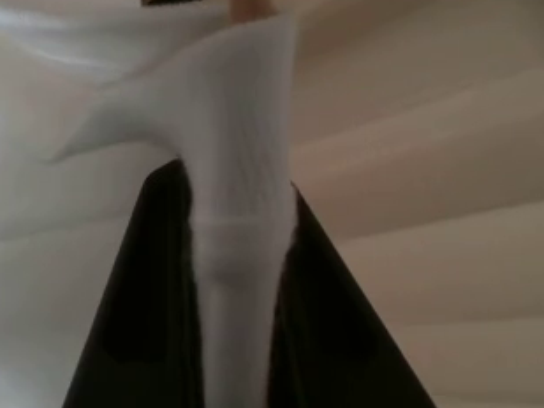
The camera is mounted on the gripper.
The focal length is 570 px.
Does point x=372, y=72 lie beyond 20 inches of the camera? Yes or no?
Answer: Yes.
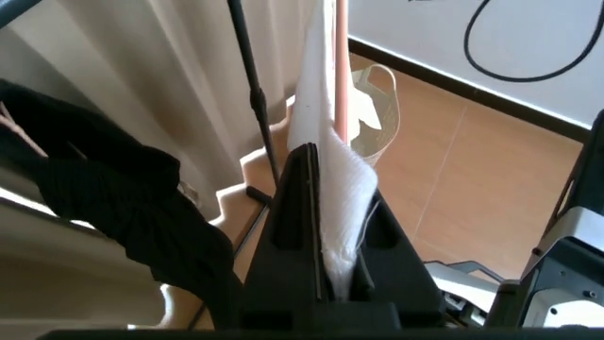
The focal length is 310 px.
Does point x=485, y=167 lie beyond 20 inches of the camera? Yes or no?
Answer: Yes.
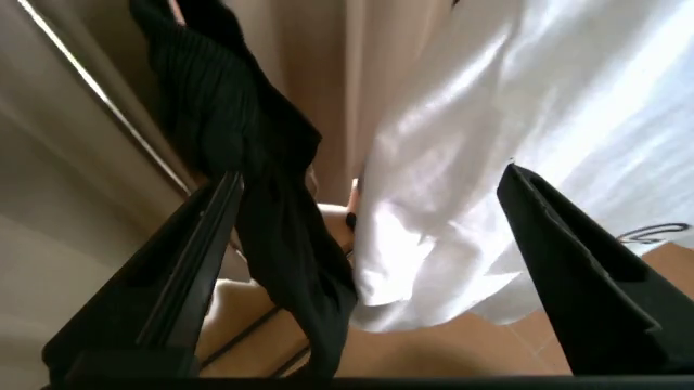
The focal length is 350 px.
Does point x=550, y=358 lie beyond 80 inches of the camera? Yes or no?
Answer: No.
